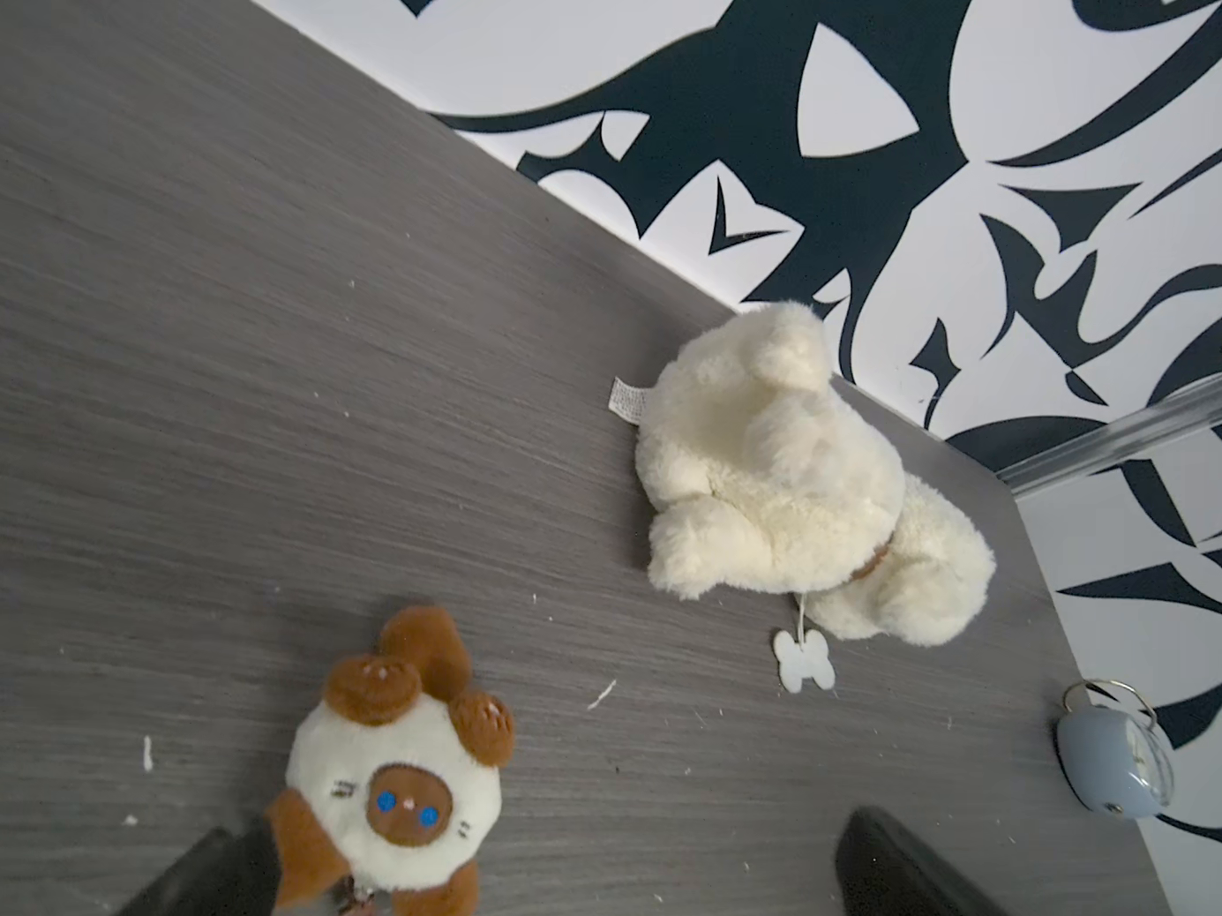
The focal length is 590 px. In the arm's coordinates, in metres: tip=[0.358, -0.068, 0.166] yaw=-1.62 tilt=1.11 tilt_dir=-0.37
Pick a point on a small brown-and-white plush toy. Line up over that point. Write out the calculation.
Small brown-and-white plush toy: pixel (395, 799)
Going straight down, the gripper lands at: (344, 865)
Error right in the picture ≈ 0.011 m
Error up in the picture ≈ 0.017 m
Picture right, in the arm's axes = (cos(yaw), sin(yaw)) = (cos(-1.62), sin(-1.62)) = (-0.049, -0.999)
Picture up, in the arm's axes = (-sin(yaw), cos(yaw)) = (0.999, -0.049)
Move = error right × picture right + error up × picture up = 0.011 × (-0.049, -0.999) + 0.017 × (0.999, -0.049) = (0.016, -0.012) m
Goal = tip + move = (0.358, -0.068) + (0.016, -0.012) = (0.374, -0.080) m
Length of the move = √(0.016² + (-0.012)²) = 0.02000 m
Lined up before moving (within 0.02 m)? 0.02000 ≥ 0.02, so no
